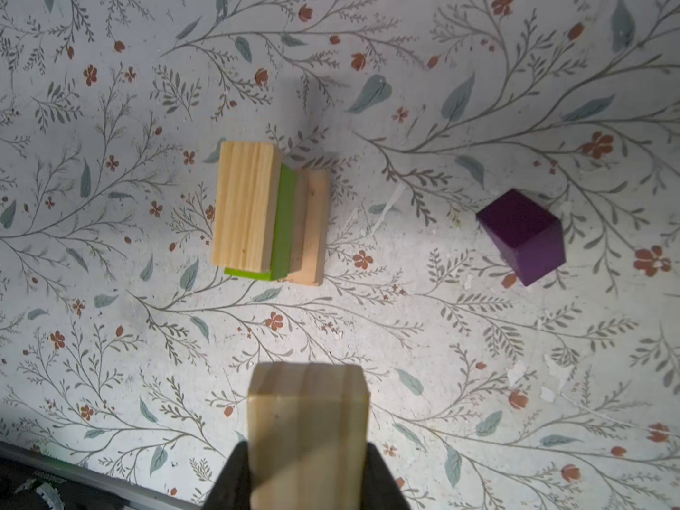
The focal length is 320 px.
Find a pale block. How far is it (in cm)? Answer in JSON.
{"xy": [306, 400], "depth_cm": 6.9}
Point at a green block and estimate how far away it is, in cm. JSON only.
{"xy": [281, 254], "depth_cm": 18.7}
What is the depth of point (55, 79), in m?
0.311
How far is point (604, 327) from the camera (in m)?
0.210
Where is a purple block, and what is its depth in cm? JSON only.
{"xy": [524, 230], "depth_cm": 19.6}
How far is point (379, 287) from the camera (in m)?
0.246
